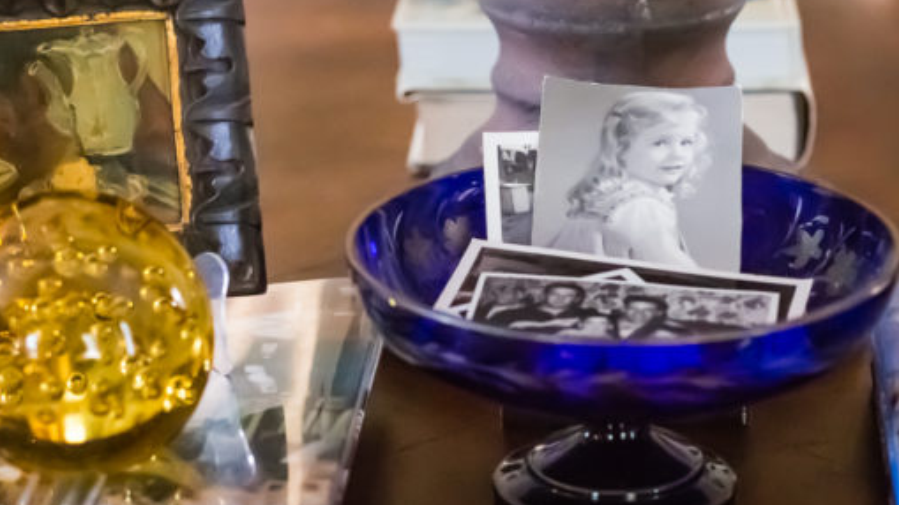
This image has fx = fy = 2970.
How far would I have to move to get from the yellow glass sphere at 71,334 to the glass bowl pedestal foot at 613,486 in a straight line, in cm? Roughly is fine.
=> Around 25 cm
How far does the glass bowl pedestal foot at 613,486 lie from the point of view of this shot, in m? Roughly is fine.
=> Around 1.33 m
